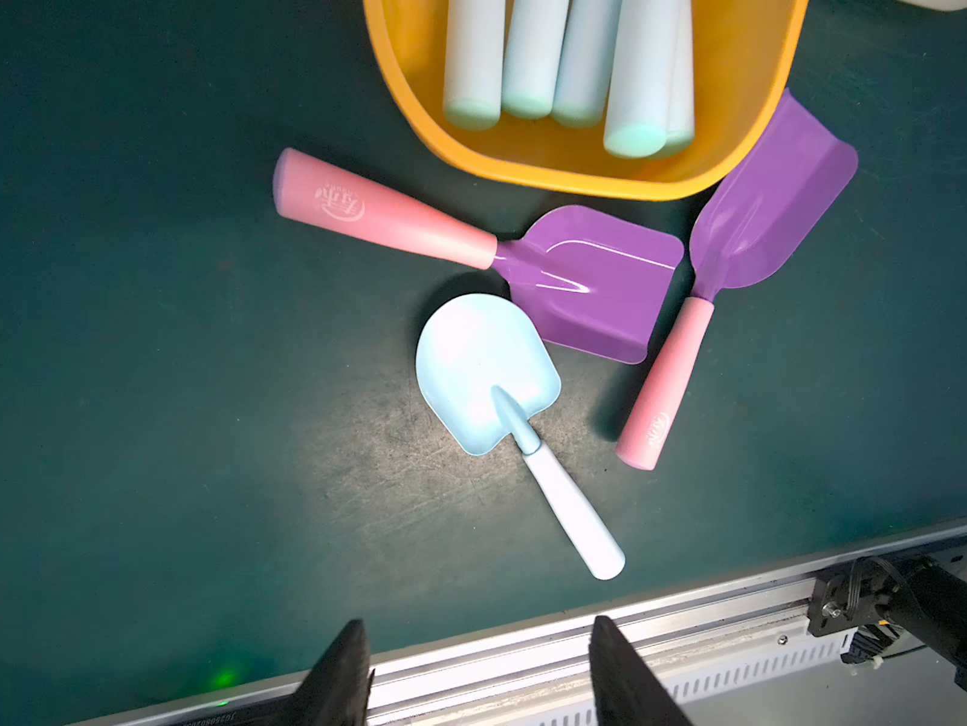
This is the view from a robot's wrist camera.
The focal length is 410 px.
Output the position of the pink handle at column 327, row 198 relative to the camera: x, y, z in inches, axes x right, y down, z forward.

[-2.6, -2.9, 6.8]

